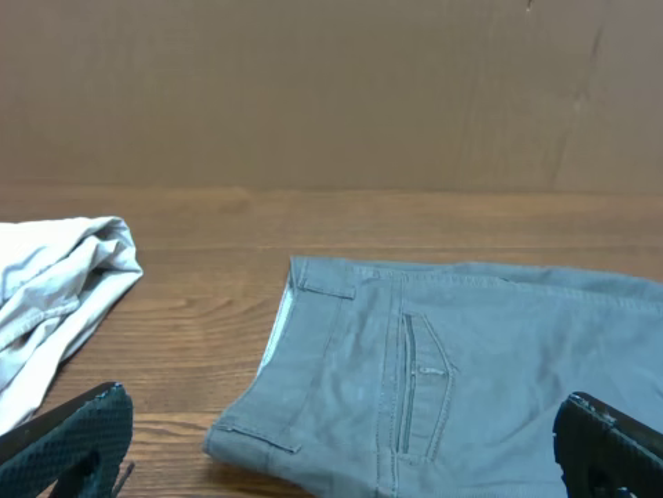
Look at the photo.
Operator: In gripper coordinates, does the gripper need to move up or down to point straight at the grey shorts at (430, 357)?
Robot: Shift down.
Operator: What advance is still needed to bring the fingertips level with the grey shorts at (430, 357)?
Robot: 20.2 centimeters from the fingertips.
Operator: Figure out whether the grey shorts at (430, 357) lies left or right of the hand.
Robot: Right, no doubt.
